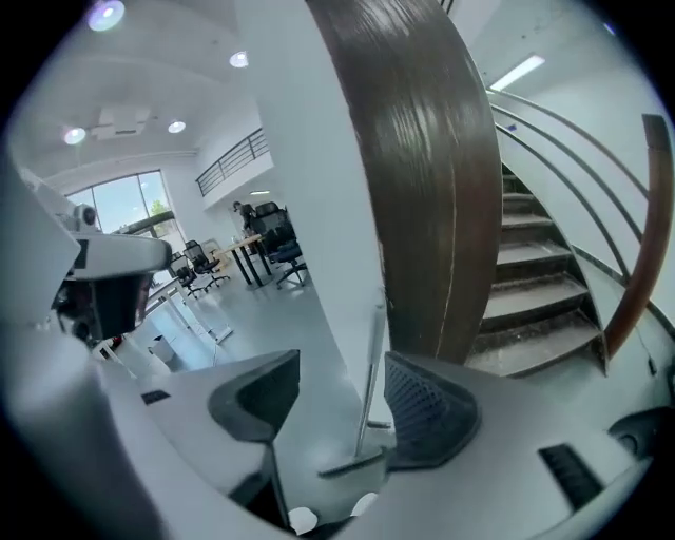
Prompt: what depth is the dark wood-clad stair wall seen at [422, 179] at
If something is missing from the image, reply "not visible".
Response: Approximately 126 millimetres.

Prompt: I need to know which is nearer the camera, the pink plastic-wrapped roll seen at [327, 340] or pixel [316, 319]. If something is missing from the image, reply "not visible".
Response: not visible

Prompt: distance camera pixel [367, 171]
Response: Somewhere near 133 millimetres.

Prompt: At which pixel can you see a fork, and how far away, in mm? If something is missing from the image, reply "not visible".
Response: not visible

